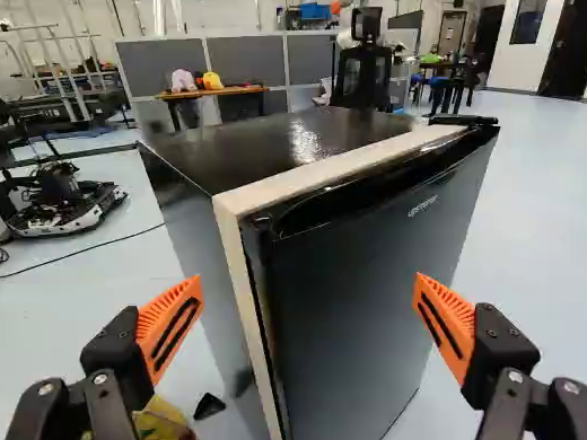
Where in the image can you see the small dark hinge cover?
[464,119]

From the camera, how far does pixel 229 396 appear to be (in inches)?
31.76

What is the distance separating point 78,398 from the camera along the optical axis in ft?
0.344

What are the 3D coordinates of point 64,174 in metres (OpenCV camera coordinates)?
(-1.421, -0.284, 1.724)

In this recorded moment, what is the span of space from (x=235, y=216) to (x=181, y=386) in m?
0.886

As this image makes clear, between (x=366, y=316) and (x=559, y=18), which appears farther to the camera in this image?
(x=559, y=18)

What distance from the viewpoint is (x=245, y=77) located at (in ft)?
9.575

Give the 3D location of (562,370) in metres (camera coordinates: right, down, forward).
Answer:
(0.859, 0.481, 0.785)

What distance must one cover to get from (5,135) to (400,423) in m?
2.924

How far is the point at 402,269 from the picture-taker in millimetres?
355

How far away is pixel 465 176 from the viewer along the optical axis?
0.377m

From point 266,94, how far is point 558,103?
5937mm

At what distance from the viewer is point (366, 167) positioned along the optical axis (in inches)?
10.46

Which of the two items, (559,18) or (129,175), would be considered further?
(559,18)

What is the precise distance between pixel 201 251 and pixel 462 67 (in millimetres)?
5843

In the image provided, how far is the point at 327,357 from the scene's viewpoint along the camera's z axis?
1.024 feet

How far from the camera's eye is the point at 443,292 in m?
0.146
